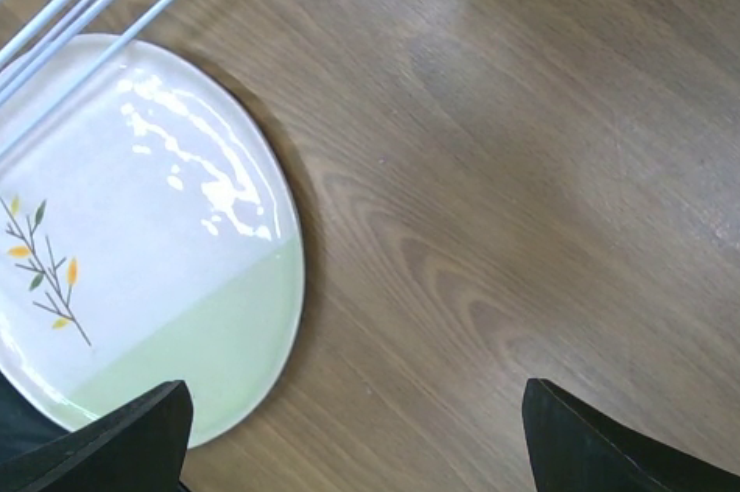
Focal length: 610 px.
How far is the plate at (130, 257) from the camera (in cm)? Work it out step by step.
Physical size ~ 18.1 cm
Opposite edges: (34, 130), (255, 405)
Apparent size = sqrt((255 - 34)**2 + (405 - 130)**2) = 353 px
Distance = focal length * physical size / apparent size = 610 * 18.1 / 353 = 31.3 cm
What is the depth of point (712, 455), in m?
0.261
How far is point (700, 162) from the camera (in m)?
0.237
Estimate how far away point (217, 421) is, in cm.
31.6
